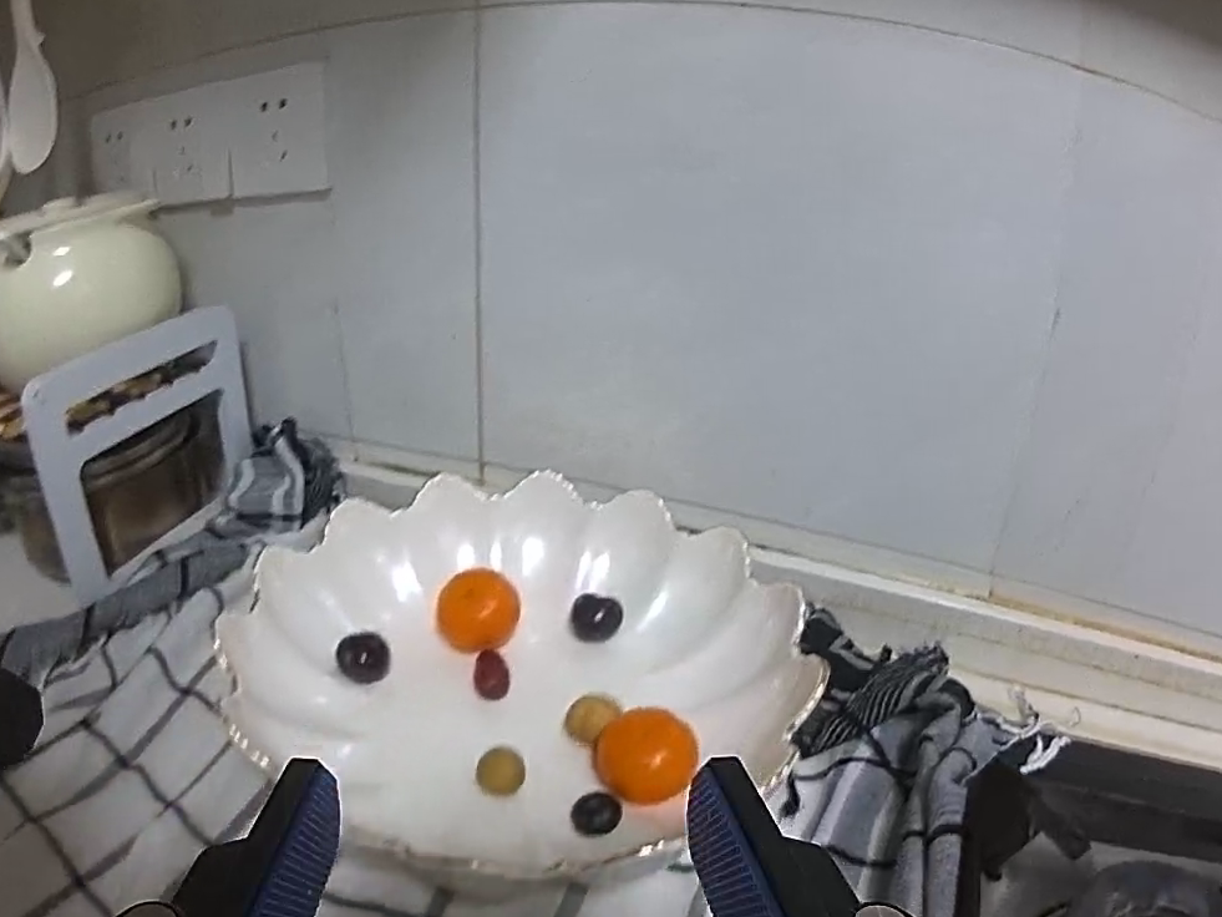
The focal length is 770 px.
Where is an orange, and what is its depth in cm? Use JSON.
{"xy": [643, 756], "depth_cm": 31.9}
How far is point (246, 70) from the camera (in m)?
0.424
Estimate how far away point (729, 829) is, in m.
0.099
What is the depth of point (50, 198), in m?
0.552
